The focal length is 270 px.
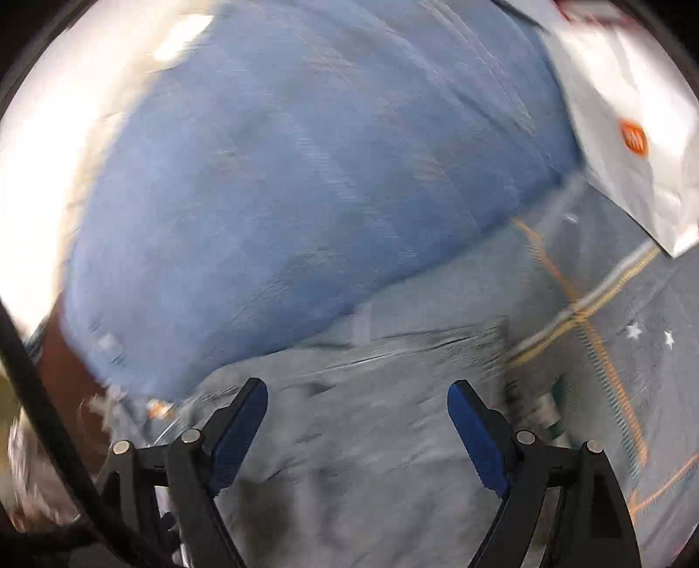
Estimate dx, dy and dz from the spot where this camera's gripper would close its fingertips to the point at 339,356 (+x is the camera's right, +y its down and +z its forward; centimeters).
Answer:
(-2.0, 3.3, 22.9)

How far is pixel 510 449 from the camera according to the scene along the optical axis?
0.062 m

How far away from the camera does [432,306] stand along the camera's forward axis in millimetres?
315

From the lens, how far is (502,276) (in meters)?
0.272

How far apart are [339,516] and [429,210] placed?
0.377 m

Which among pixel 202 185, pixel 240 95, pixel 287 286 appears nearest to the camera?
pixel 240 95

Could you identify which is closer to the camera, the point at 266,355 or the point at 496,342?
the point at 496,342

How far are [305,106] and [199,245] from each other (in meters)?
0.233

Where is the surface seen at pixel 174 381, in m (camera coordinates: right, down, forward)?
(-0.413, 0.174, 0.500)

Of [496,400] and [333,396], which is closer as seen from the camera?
[496,400]

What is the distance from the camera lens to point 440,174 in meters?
0.275

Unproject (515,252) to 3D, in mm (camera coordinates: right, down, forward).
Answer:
(192, -63, 274)

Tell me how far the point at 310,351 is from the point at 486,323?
0.254 meters

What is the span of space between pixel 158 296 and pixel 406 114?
46.2cm

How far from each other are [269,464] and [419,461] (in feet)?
0.695

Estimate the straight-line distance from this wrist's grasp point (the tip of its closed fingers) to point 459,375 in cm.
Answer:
16.0

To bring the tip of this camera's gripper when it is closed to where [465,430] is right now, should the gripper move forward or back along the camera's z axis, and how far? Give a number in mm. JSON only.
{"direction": "back", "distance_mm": 40}

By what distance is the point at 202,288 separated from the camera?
367 millimetres

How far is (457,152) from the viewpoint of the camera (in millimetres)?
258

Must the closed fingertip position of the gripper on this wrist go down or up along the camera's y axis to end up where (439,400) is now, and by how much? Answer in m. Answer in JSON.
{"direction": "down", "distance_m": 0.059}

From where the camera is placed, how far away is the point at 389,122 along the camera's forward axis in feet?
0.794

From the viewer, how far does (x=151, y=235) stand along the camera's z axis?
1.032 feet

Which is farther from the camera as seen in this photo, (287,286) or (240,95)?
(287,286)

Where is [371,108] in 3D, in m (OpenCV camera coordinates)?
(0.019, -0.214, 0.233)

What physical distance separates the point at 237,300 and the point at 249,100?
0.928 ft

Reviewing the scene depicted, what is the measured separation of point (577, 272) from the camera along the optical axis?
20.9 centimetres

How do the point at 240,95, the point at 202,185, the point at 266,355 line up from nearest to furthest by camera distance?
1. the point at 240,95
2. the point at 202,185
3. the point at 266,355
